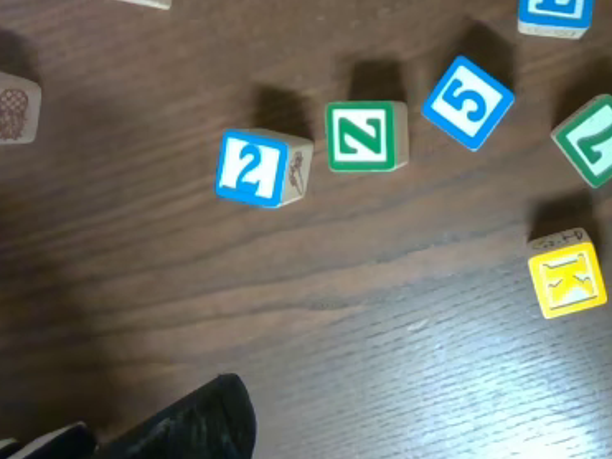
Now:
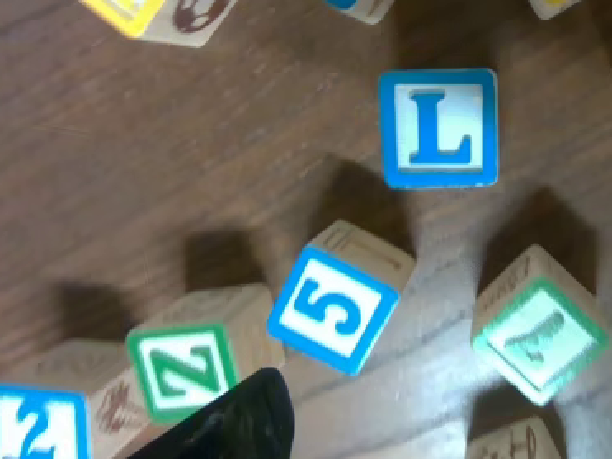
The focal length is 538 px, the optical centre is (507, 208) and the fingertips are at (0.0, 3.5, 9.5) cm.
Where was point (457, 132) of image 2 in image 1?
out of view
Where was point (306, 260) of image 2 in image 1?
[456, 66]
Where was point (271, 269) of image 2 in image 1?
[411, 93]
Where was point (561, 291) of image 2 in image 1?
out of view
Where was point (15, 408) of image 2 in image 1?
[240, 147]
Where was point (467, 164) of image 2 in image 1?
[571, 14]
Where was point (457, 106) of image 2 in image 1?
out of view
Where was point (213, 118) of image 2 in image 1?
out of view
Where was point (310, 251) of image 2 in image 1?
[461, 60]
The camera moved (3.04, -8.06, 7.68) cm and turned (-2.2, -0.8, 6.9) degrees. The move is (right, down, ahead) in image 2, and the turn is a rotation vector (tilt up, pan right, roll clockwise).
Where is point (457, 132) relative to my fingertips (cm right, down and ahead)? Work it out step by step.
Match in image 1: out of view, so can't triangulate
Depth ≈ 14.2 cm
Right of the camera = (x - centre x) * depth / focal length = (457 - 507) * 14.2 / 538 = -1.3 cm
Down from the camera = (y - centre y) * depth / focal length = (132 - 208) * 14.2 / 538 = -2.0 cm
Offset = (right, down, depth) - fingertips = (-1.3, -2.0, 14.2) - (0.0, 3.5, 9.5) = (-1.3, -5.5, 4.7) cm
Is that point where the fingertips would close? no
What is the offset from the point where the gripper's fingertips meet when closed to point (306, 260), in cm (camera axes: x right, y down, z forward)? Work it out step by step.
Match in image 1: (456, 66)
Lens distortion: small
With the camera's turn undone = (456, 66) rotated by (2.2, 0.8, -6.9) degrees = (445, 51)
Shift in y = 51 - 260 = -209 px
Pixels from centre = 51 - 208 = -157 px
Depth = (focal length * move down - pixels from centre * move ahead) / shift = (538 * (-8.06) - (-157) * 7.68) / (-209) = (-4336.28 - (-1205.76)) / (-209) = -3130.52 / (-209) = 15.0 cm
Right of the camera = (x - centre x) * depth / focal length = (306 - 507) * 15.0 / 538 = -5.6 cm
Down from the camera = (y - centre y) * depth / focal length = (260 - 208) * 15.0 / 538 = 1.4 cm
Offset = (right, down, depth) - fingertips = (-5.6, 1.4, 15.0) - (0.0, 3.5, 9.5) = (-5.6, -2.1, 5.5) cm
Is that point where the fingertips would close? no
